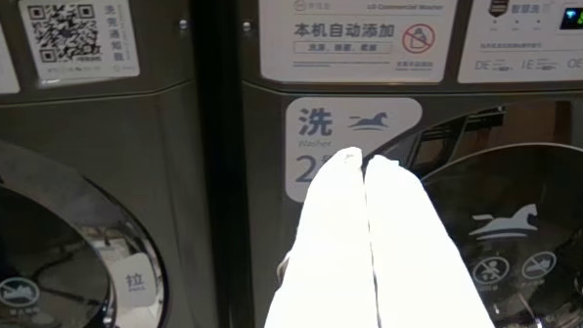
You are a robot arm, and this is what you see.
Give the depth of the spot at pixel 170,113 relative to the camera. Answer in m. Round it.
0.73 metres.

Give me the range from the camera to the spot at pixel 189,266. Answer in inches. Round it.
35 inches.

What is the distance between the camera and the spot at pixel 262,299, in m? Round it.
0.96 metres.

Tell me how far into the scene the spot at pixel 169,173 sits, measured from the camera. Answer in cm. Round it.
78 centimetres.

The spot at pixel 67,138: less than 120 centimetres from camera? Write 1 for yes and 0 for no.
1

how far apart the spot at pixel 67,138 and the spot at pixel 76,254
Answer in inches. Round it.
8 inches.

